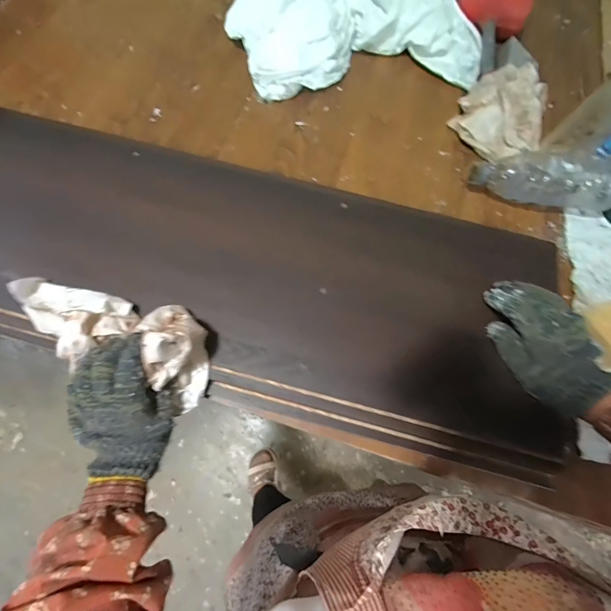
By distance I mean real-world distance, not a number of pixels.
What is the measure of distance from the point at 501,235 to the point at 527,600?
38.1 centimetres

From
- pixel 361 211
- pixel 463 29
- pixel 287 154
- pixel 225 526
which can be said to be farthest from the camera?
pixel 225 526

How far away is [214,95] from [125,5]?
29.5 cm

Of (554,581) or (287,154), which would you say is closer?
(554,581)

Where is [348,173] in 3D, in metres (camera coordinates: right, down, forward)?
(0.064, -0.197, 0.494)

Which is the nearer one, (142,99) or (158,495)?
(142,99)

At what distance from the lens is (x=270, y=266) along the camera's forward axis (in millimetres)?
425

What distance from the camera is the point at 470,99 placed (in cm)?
52.3

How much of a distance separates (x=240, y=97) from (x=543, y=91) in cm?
45.9

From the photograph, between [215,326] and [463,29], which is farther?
[463,29]

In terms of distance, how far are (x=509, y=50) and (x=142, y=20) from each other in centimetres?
62.9

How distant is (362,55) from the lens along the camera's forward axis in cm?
57.9

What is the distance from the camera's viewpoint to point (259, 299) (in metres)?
0.409

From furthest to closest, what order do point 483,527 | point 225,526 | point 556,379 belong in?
point 225,526, point 556,379, point 483,527

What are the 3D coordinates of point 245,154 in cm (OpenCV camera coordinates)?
(-8.9, -22.4, 49.1)

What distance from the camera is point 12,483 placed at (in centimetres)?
111.7

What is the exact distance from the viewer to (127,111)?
0.518 metres

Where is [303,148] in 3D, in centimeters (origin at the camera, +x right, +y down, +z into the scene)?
(-0.4, -24.1, 50.6)

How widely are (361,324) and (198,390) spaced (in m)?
0.206

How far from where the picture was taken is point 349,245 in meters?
0.447

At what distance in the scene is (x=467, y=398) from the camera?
1.434ft

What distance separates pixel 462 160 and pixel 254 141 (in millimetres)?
324

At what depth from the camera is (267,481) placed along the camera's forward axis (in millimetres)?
1080
